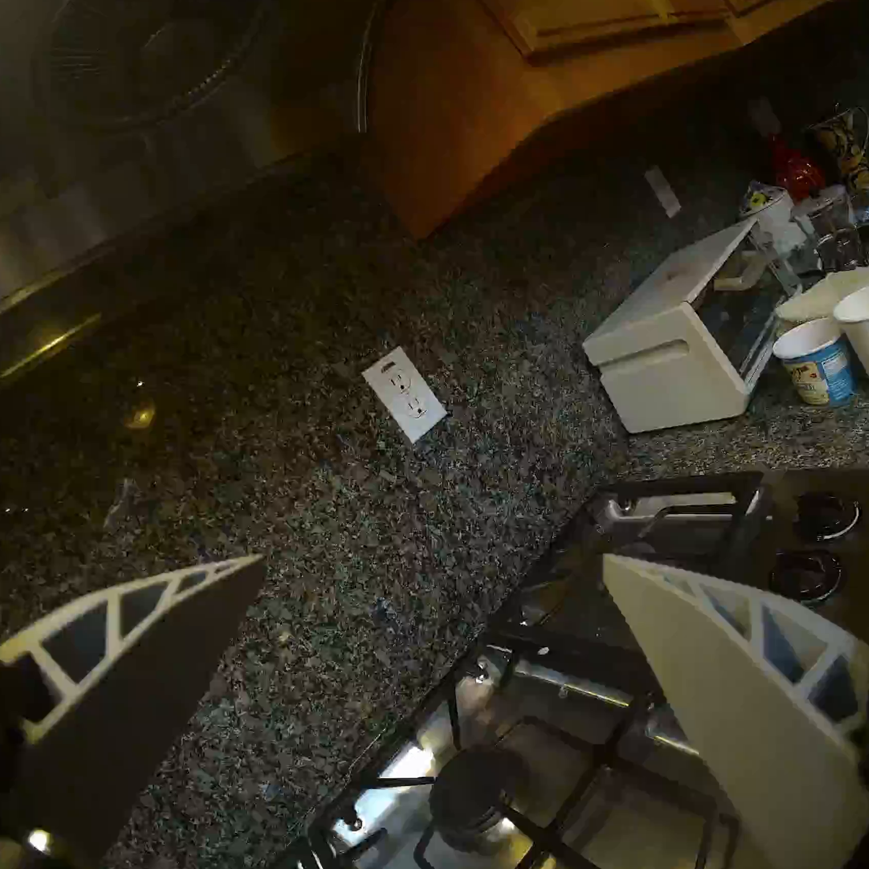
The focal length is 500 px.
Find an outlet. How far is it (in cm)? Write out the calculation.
Location: (402, 393)
Edges: (379, 359), (431, 429)
Apparent span = sqrt((431 - 379)^2 + (429 - 359)^2) = 87 px
Real span ≈ 11.4 cm
Distance from the camera = focal length * real span / apparent span = 500 * 11.4 / 87 = 65.5 cm
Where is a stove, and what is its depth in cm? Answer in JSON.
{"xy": [564, 811], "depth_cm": 33.8}
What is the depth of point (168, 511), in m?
0.496
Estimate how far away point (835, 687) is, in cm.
6.1
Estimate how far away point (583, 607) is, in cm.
53.3
